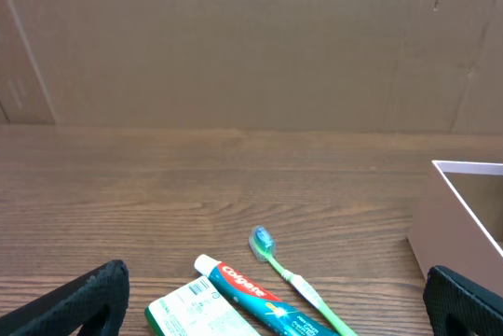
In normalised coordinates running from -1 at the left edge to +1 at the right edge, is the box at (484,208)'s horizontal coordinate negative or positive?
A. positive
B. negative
A

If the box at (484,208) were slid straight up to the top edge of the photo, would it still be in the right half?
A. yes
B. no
A

